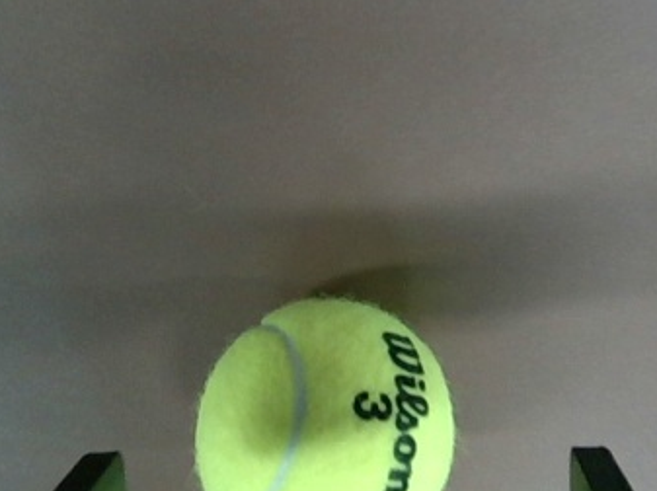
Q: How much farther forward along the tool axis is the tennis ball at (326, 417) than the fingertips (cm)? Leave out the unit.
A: 0.7
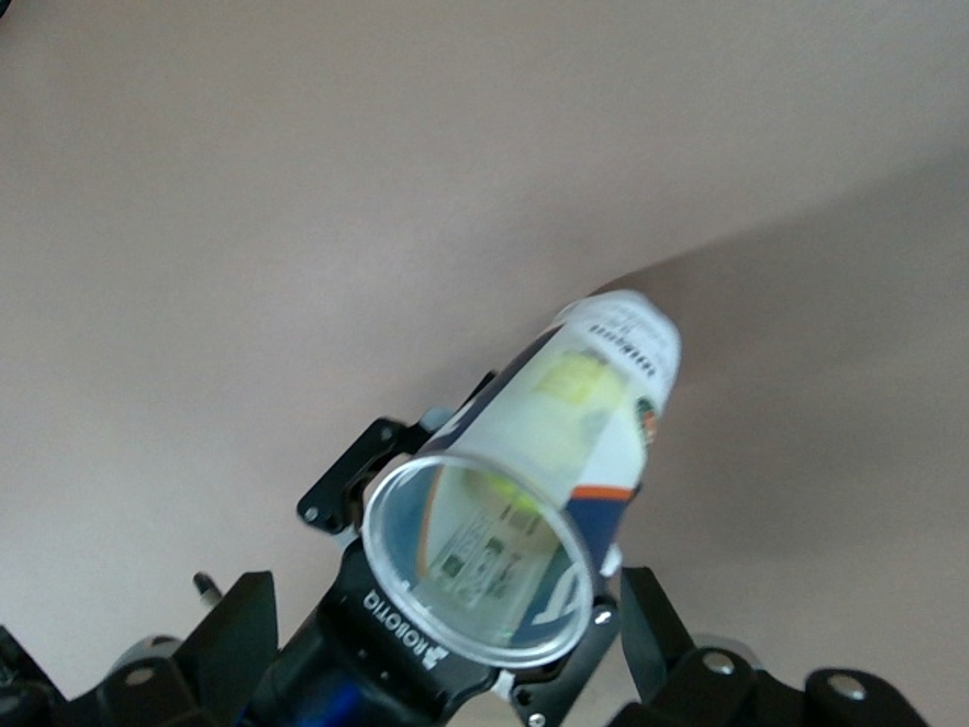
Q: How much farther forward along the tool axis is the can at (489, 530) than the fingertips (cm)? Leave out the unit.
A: 5.3
